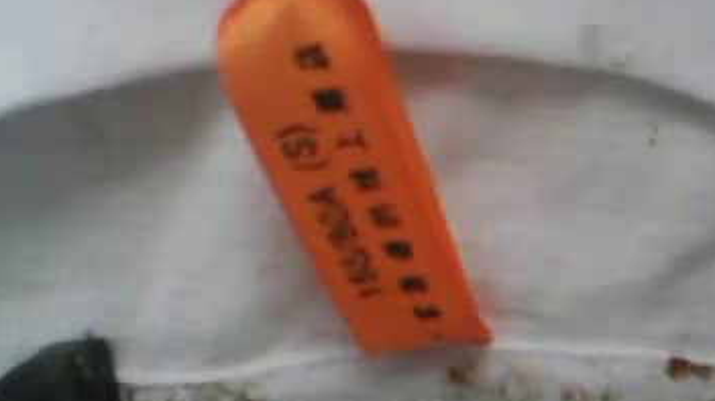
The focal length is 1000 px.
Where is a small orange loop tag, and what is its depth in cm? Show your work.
Pixel: (308, 76)
Edge pixels: (280, 195), (416, 141)
Size in pixels = √((416 − 280)² + (195 − 141)²) = 146 px
Real size ≈ 1.4 cm
Depth = focal length × real size / size in pixels = 1000 × 1.4 / 146 = 9.6 cm
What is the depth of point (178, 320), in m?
0.120
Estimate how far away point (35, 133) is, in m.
0.111
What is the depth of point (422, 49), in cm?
10.7
